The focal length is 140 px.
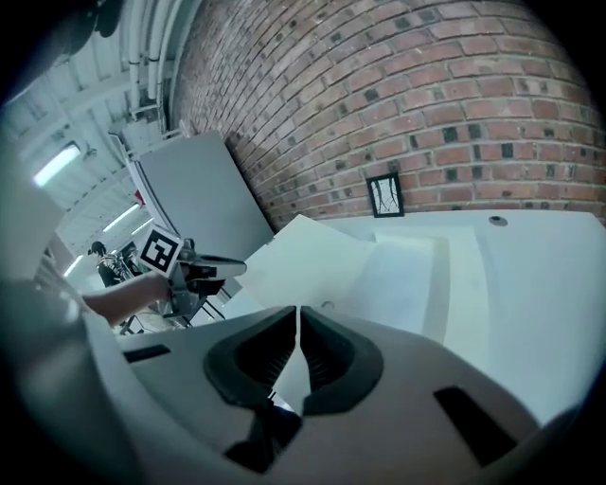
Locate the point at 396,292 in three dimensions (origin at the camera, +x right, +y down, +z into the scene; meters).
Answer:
(0.183, 0.104, 0.238)

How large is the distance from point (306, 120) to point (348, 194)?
1.131 feet

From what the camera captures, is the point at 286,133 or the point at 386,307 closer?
the point at 386,307

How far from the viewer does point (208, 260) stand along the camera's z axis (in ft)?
0.829

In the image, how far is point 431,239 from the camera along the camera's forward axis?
0.906 ft

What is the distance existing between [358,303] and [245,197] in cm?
85.5

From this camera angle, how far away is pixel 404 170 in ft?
1.243

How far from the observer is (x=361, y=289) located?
286 millimetres

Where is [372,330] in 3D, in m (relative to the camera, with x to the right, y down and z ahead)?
(0.039, 0.051, 0.067)

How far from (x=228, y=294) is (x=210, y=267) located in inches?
26.33

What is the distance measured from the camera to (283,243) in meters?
0.436

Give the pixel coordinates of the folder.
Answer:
[313, 252]

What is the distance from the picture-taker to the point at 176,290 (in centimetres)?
18.5

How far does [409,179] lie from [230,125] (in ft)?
3.289

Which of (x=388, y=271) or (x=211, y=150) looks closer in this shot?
(x=388, y=271)

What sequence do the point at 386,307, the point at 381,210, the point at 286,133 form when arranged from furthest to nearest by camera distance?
the point at 286,133 > the point at 381,210 > the point at 386,307

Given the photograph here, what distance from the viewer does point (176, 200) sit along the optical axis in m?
0.577

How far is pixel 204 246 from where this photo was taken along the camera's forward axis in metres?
0.688
